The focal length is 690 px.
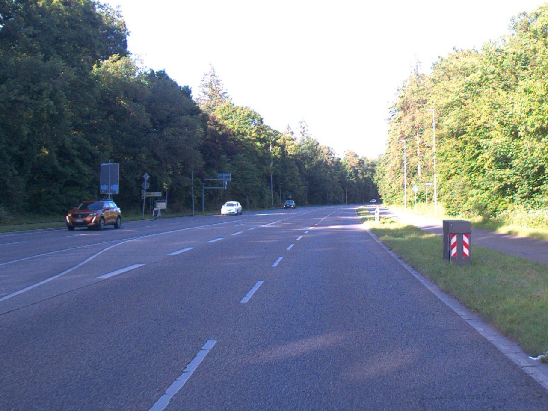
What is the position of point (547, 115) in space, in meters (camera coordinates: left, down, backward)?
(-9.06, -2.84, -22.18)

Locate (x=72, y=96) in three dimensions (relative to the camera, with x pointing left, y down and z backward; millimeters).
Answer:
(14910, -7722, -52980)

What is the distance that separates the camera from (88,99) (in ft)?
177

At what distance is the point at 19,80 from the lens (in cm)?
4238

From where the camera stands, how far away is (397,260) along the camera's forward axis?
1858 cm

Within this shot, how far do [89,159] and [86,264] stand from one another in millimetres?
40235

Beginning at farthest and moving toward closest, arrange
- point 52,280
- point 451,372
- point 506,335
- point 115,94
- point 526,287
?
1. point 115,94
2. point 52,280
3. point 526,287
4. point 506,335
5. point 451,372

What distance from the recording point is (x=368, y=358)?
686 centimetres

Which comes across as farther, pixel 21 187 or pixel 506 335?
pixel 21 187

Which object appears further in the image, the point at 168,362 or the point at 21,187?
the point at 21,187

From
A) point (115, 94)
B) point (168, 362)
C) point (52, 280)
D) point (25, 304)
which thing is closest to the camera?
point (168, 362)

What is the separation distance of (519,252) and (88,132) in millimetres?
44644

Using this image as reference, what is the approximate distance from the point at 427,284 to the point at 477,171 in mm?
29772

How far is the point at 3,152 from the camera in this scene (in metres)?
42.7

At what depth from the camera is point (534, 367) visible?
651 centimetres

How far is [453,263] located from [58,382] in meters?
11.0

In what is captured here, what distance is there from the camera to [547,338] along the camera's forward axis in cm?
724

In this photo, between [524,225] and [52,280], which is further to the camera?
[524,225]

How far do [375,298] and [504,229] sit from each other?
848 inches

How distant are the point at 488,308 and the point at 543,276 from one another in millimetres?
4566

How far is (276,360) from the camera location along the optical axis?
686 centimetres

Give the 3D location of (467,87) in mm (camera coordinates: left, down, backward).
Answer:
(-14763, -8600, -51648)

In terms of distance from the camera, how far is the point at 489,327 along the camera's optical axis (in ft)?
28.1
